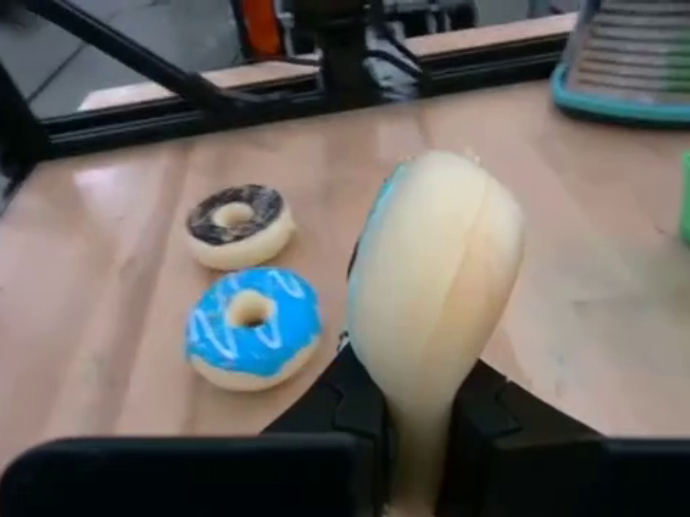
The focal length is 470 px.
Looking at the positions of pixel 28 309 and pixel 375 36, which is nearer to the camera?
pixel 28 309

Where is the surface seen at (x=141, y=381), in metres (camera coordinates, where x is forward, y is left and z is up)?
(0.288, 0.126, -0.076)

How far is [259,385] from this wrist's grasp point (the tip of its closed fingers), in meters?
0.17

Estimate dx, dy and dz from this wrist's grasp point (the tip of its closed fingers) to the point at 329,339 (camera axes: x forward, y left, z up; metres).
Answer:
(0.183, 0.021, -0.032)

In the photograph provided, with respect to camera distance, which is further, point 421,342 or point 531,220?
point 531,220

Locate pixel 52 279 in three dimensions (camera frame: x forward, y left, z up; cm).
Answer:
(37.1, 23.4, -1.7)

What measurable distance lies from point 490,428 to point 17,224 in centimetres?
50.0

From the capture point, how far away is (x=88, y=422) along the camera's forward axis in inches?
10.68

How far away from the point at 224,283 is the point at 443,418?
24.3 centimetres

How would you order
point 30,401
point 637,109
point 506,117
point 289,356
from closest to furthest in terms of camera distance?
point 289,356 → point 30,401 → point 637,109 → point 506,117

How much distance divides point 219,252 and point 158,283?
0.06 m

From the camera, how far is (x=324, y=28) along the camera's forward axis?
468 mm

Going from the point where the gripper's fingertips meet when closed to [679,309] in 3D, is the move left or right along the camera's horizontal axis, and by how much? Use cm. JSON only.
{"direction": "right", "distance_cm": 18.8}

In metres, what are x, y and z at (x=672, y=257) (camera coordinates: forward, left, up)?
(0.301, -0.216, 0.000)

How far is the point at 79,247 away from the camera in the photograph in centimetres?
39.6

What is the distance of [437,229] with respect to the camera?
0.07 metres

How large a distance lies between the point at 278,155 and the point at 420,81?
0.18 metres

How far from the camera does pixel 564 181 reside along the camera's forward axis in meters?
0.37

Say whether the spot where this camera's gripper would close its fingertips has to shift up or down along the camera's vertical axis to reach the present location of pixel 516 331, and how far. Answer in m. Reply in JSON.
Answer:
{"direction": "down", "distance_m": 0.025}

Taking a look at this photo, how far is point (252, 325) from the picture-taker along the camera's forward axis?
287mm

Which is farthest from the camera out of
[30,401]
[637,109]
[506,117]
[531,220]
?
[506,117]

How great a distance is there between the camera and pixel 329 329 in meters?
0.30

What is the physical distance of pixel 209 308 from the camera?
0.28m

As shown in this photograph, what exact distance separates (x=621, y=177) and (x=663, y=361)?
17.4cm

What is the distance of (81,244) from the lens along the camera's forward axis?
399 millimetres

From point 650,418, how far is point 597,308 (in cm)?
7.2
